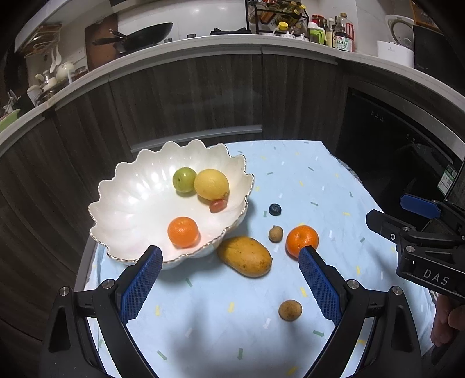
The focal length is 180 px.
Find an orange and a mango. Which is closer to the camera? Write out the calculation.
Orange: at (182, 231), depth: about 23.6 cm
Mango: at (245, 256), depth: about 21.4 cm
Depths: 21.4 < 23.6
Closer: mango
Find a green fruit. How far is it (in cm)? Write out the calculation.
Position in the image: (184, 179)
Edge pixels: (182, 193), (185, 167)
Size in the image = sqrt((185 - 182)^2 + (193 - 167)^2) = 26 px
Physical size: about 4.9 cm
Depth = focal length * physical size / size in the image = 180 * 4.9 / 26 = 33.9 cm
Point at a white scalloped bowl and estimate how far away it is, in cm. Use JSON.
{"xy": [127, 203], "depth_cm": 31.0}
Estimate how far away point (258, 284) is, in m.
0.214
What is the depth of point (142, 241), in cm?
25.9
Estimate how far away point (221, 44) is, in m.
0.439
